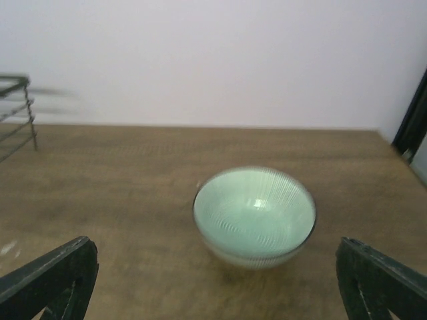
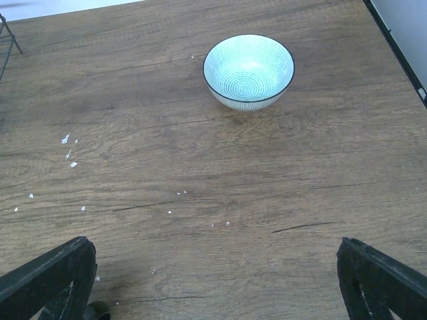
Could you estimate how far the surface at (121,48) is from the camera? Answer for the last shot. Maybe 43.6 centimeters.
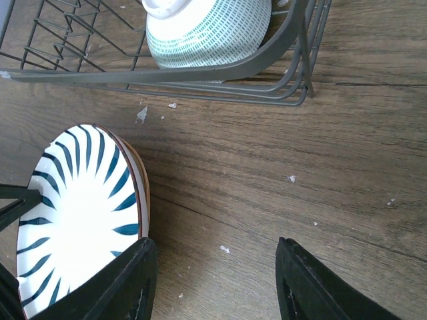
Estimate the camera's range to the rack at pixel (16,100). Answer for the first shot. It's about 50.3 centimeters away.
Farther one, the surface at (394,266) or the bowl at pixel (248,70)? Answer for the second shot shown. It's the bowl at pixel (248,70).
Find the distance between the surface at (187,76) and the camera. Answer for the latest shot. Somewhere near 11.9 centimeters.
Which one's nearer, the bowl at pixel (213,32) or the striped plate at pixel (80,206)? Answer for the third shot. The bowl is nearer.
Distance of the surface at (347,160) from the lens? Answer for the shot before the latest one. Somewhere near 32.0 centimeters.
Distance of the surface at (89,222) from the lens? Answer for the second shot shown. It's about 31.1 centimeters away.
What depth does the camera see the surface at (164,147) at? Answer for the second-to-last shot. Depth: 34.8 centimeters.
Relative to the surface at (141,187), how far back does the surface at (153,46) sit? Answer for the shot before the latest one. That's about 10.6 centimeters.
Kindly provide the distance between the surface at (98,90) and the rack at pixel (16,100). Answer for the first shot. It comes to 17.7 centimeters.
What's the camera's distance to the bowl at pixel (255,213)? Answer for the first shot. Depth: 28.3 centimeters.
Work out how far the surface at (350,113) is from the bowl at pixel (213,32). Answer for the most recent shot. That's roughly 11.1 centimeters.
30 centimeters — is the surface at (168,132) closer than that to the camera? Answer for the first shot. nope
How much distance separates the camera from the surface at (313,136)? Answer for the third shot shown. I'd say 19.0 centimeters.
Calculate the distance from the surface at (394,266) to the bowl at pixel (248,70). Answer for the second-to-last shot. Somewhere around 33.4 centimeters.
